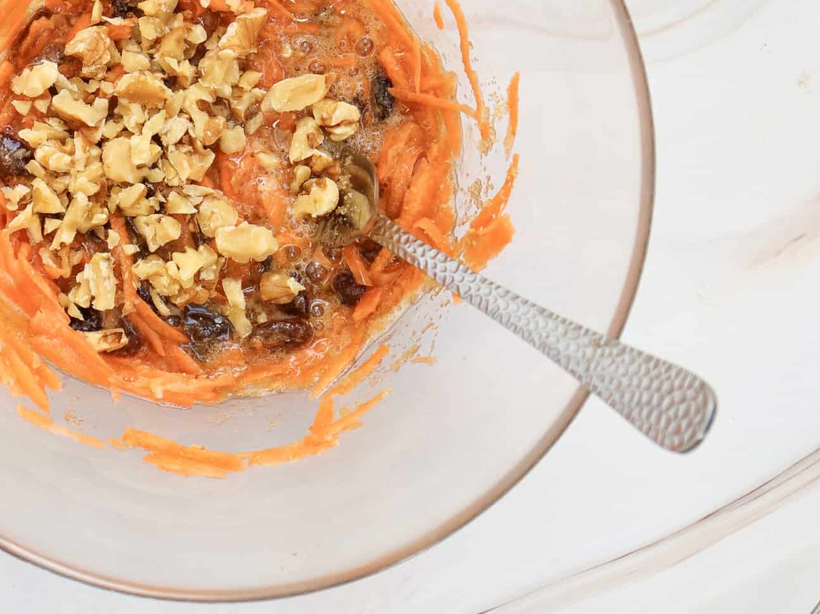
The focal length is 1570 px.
[request] From this vantage point, how far off is the metal spoon at x=540, y=327?
[reply] 14.4 inches.
[request] Checking: how far is pixel x=116, y=613 from my camera right now?
[reply] 19.6 inches.
[request] Measure how far pixel x=333, y=527 and the metal spoon at x=540, y=327 are from each other.
[reply] 4.0 inches.
[request] Pixel x=132, y=227 closer than 24 inches to the lens? Reply YES or NO.
[reply] YES.
[request] What's the camera depth reading for pixel x=301, y=188?
[reply] 18.0 inches.
[request] How far from the camera would you say pixel x=333, y=527 is?
[reply] 17.0 inches.
[request] Distance from pixel x=116, y=613 to pixel x=132, y=227?
[reply] 5.0 inches.
